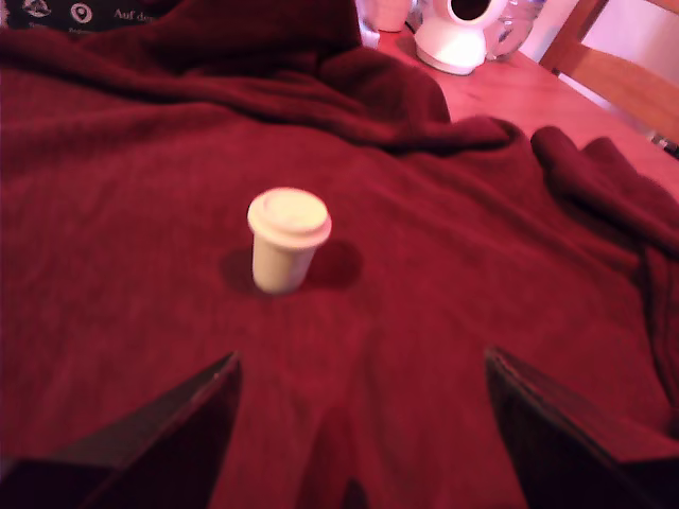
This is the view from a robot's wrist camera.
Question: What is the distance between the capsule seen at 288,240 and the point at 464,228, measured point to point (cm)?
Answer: About 14.0 cm apart.

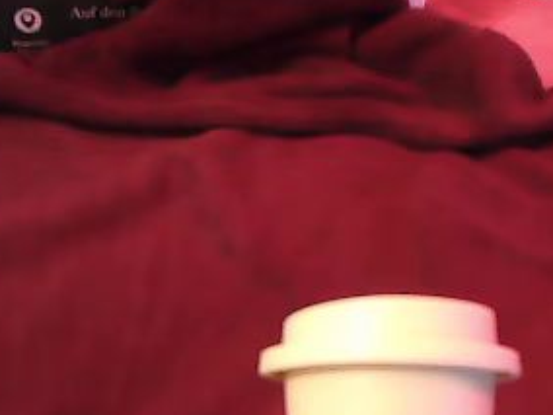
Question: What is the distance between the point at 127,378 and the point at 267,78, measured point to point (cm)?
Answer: About 19.8 cm apart.

